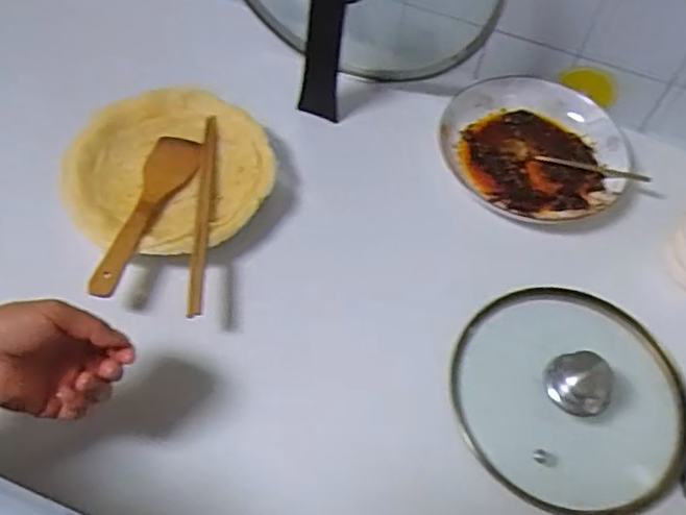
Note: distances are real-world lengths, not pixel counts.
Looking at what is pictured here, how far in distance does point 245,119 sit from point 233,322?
0.673 ft

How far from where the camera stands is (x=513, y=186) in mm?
695

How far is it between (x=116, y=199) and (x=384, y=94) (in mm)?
320

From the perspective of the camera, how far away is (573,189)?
27.31 inches

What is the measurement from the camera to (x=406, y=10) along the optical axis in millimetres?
755

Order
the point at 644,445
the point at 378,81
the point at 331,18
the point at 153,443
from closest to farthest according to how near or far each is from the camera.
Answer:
the point at 153,443
the point at 644,445
the point at 331,18
the point at 378,81

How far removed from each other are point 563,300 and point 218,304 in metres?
0.322

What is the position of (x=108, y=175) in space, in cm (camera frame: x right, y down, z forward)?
(-22.6, -7.9, 64.7)

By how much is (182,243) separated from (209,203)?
1.69 inches

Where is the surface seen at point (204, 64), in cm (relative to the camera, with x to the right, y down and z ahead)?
(-18.1, -25.3, 87.6)

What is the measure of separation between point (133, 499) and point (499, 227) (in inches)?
16.10

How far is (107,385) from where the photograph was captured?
18.24 inches

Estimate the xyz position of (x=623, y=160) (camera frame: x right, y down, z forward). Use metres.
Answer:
(0.306, -0.106, 0.729)

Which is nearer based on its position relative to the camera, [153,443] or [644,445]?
[153,443]

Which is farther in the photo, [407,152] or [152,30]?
[152,30]

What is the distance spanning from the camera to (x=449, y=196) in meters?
0.681

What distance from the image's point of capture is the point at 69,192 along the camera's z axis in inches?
24.36

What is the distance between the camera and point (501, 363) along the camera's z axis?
0.611 meters

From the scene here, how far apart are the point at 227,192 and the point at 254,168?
0.119ft

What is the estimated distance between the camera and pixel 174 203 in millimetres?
622

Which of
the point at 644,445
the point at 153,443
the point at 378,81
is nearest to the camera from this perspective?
the point at 153,443

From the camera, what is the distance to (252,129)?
66.5cm

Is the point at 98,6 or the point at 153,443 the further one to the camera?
the point at 98,6
